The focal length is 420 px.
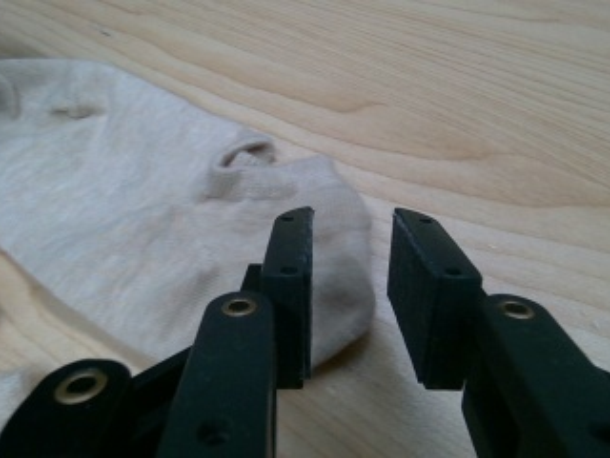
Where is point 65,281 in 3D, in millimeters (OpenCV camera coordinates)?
(-69, 15, 121)

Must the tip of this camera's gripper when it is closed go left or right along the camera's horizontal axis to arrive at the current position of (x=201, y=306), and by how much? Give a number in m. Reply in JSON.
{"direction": "left", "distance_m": 0.039}

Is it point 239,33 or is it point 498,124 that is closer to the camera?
point 498,124

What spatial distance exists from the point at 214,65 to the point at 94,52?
0.059 meters

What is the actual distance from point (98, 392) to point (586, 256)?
13.7cm

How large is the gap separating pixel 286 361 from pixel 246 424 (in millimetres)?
23

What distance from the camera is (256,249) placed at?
0.393 feet

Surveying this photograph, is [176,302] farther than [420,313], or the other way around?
[176,302]

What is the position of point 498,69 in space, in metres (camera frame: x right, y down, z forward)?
(0.085, -0.070, 0.177)

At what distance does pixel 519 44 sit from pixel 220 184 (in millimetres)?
153

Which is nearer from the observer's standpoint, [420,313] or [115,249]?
[420,313]

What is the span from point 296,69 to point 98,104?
0.271ft

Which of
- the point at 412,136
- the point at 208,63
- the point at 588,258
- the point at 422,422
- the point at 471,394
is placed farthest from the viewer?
the point at 208,63

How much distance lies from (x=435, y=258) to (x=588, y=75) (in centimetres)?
15.6

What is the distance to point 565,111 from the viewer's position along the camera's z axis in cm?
16.2

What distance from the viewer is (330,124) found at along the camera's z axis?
6.41 inches

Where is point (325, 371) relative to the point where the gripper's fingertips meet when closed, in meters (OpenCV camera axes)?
(-0.007, 0.032, 0.000)

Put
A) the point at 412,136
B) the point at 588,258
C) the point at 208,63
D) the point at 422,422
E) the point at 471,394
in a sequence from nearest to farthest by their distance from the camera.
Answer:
1. the point at 471,394
2. the point at 422,422
3. the point at 588,258
4. the point at 412,136
5. the point at 208,63

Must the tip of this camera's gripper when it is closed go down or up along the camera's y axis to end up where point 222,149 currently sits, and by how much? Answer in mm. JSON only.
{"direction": "up", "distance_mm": 34}

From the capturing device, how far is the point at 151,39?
19.8 centimetres

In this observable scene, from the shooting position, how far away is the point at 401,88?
0.173m

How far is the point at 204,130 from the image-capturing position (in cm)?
15.5

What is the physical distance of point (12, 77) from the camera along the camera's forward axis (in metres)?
0.169

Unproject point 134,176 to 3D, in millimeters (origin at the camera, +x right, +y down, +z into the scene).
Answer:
(-58, -18, 143)

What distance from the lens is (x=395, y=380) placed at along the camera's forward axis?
111mm

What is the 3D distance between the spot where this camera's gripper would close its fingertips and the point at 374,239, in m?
0.014

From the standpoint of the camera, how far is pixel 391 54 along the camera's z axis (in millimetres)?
185
